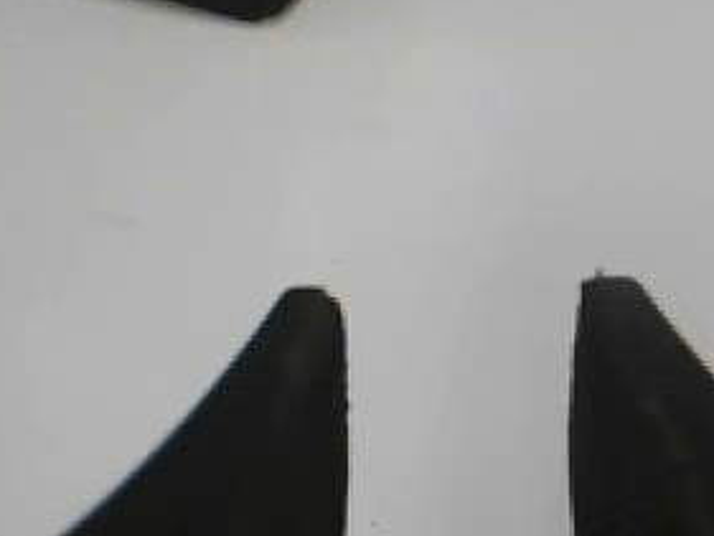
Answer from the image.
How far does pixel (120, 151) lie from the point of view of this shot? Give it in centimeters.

37.4 centimeters

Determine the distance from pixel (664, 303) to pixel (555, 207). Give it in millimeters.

42 millimeters

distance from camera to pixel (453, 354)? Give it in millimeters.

345 millimeters

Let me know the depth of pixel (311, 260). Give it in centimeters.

35.8 centimeters

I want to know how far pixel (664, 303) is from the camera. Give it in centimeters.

35.0 centimeters

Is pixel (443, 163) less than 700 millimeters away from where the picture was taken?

yes

